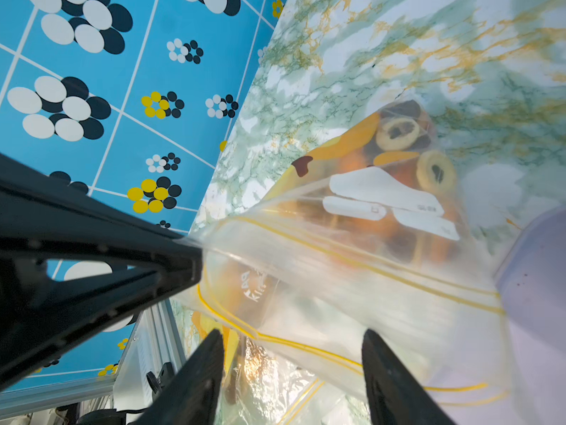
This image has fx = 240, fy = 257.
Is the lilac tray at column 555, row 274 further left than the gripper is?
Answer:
Nope.
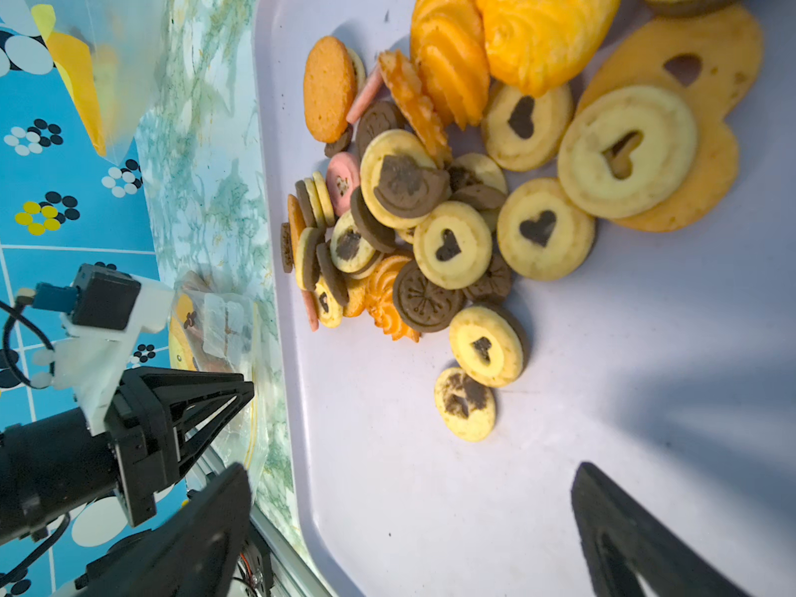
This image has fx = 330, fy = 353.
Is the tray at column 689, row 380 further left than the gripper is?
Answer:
Nope.
